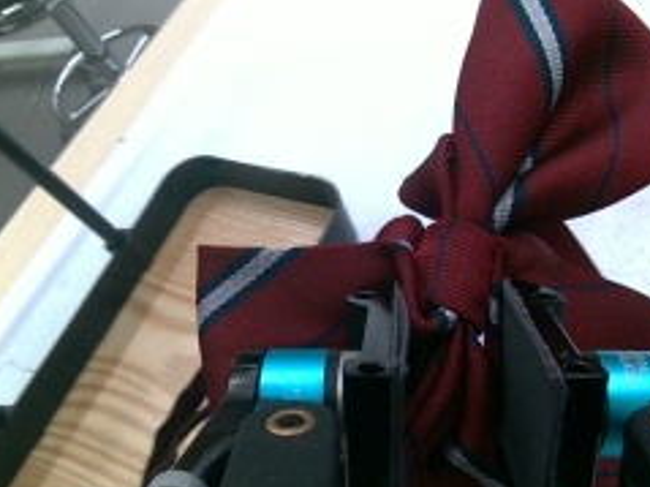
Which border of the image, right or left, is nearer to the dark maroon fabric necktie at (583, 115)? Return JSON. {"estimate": "right"}
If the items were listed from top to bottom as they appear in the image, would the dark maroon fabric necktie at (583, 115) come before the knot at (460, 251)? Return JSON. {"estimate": "yes"}
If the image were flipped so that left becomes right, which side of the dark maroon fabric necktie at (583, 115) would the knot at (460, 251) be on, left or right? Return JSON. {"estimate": "right"}
